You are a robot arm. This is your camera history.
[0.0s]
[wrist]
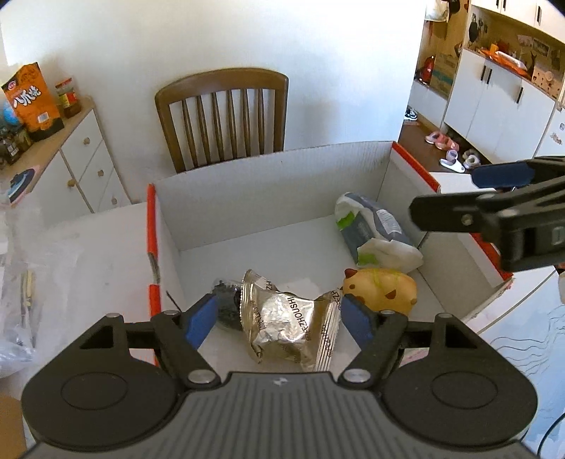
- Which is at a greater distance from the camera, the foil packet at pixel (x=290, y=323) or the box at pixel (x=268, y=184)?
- the box
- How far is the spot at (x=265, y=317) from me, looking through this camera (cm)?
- about 21.1 cm
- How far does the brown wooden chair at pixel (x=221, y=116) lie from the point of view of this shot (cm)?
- about 89.2 cm
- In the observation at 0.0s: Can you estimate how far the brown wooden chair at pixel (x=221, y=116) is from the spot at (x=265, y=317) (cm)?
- about 87.0 cm
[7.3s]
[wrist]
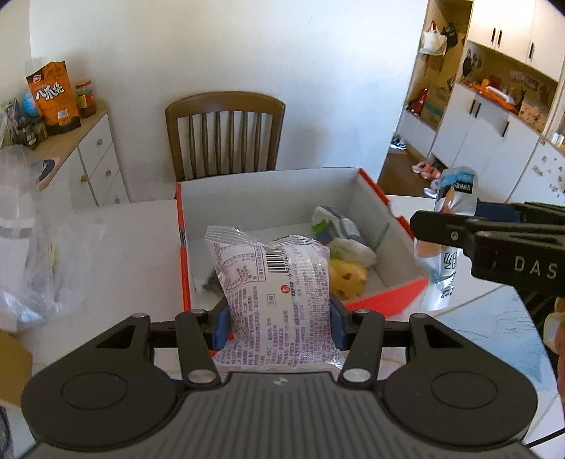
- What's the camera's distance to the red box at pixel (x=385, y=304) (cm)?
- about 27.1 cm
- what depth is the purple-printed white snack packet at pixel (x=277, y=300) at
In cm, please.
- about 12.3 cm
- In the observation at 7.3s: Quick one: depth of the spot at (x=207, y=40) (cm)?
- about 71.8 cm
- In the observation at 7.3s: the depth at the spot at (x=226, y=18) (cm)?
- about 67.3 cm
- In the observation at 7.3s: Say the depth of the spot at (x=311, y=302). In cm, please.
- about 12.6 cm
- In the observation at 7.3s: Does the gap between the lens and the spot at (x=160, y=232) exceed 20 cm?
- yes
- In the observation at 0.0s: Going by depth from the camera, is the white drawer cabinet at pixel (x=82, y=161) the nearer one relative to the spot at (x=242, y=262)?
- no
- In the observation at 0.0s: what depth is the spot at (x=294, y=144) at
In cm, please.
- about 106.2 cm
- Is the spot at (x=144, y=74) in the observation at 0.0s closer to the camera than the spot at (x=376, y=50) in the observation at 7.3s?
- yes
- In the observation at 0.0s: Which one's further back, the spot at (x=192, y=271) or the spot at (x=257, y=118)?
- the spot at (x=257, y=118)
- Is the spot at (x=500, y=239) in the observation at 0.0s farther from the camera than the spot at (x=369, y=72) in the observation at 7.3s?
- no
